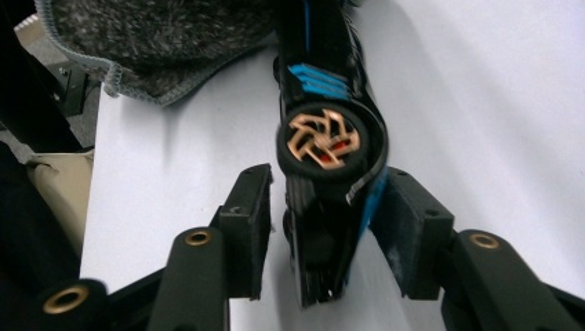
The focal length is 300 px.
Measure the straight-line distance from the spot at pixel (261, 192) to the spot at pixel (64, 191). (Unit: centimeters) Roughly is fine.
25
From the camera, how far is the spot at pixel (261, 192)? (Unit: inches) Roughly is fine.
3
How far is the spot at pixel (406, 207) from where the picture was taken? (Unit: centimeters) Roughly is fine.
7
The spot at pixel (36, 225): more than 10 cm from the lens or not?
Yep
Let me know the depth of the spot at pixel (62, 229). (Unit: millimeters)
233
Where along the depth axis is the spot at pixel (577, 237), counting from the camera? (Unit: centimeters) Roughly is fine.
11
